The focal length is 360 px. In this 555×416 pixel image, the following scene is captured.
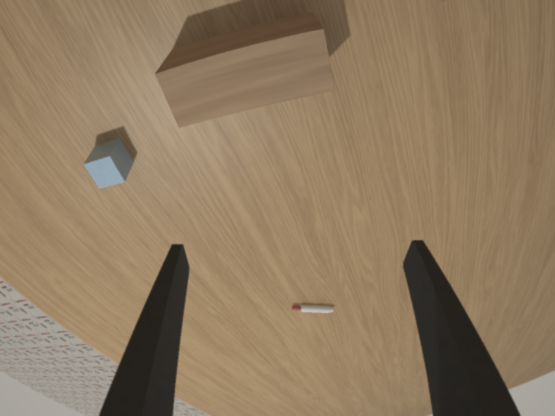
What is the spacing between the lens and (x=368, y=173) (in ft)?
0.96

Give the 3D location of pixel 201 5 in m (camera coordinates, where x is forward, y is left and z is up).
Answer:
(0.195, 0.047, 0.127)

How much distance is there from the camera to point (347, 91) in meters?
0.24

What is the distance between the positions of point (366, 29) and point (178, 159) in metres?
0.17

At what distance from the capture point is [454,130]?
0.26 m

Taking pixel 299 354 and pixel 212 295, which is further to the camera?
pixel 299 354

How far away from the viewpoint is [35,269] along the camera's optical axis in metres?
0.37

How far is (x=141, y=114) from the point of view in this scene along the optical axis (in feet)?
0.81

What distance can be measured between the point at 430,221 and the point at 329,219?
0.349ft

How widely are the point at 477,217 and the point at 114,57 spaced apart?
363 mm

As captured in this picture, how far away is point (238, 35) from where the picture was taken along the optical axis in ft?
0.64

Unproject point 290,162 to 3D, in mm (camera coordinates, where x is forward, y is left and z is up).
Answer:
(282, -10, 36)

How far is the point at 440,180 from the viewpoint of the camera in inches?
11.80

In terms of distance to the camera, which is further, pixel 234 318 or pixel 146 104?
pixel 234 318

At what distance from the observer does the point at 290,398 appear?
69.9 cm

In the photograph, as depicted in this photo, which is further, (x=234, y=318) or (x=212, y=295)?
(x=234, y=318)

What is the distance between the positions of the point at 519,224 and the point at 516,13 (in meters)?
0.24
